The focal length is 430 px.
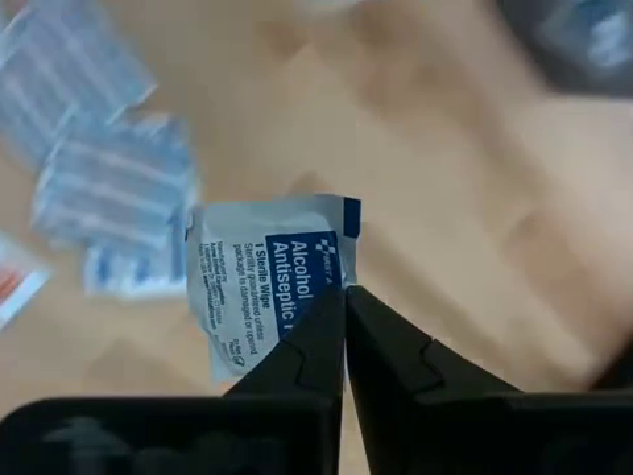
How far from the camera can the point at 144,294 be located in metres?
0.23

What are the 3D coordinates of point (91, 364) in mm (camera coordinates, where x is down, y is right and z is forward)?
(67, -119, 227)

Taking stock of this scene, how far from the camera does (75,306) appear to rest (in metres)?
0.22

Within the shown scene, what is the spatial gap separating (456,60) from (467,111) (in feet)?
0.10

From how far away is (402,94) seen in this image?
23.7 cm

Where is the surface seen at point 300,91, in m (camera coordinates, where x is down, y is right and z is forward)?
(-0.076, -0.009, 0.225)

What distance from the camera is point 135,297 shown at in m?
0.23

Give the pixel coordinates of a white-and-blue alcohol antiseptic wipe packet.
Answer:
(268, 293)

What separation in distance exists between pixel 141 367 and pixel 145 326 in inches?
0.96

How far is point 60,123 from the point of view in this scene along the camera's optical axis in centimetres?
19.8

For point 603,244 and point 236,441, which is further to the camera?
point 603,244

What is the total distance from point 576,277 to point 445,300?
10.6 centimetres

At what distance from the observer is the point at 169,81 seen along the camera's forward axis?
0.693 ft

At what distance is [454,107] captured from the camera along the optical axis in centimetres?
24.7

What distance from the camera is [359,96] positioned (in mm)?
231

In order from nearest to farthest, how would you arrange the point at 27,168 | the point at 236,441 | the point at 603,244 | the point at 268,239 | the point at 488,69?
the point at 236,441, the point at 268,239, the point at 27,168, the point at 488,69, the point at 603,244

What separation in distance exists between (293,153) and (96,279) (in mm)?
120

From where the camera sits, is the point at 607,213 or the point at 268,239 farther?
the point at 607,213
